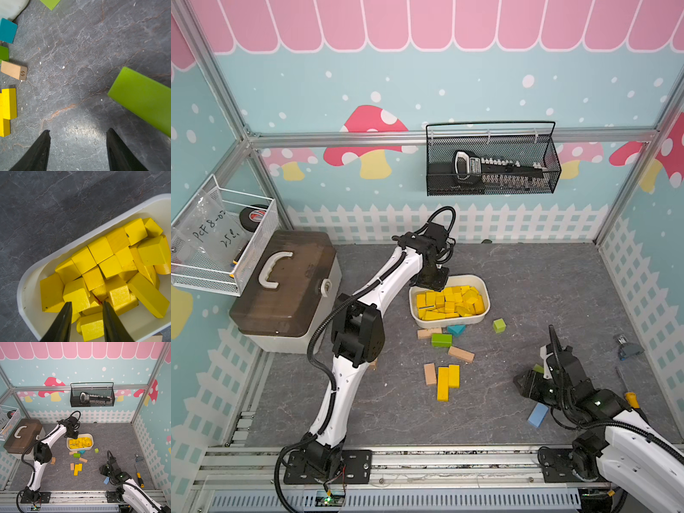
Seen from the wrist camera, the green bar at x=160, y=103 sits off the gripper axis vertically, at 4.4 cm up.
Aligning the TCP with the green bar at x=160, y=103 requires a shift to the right.
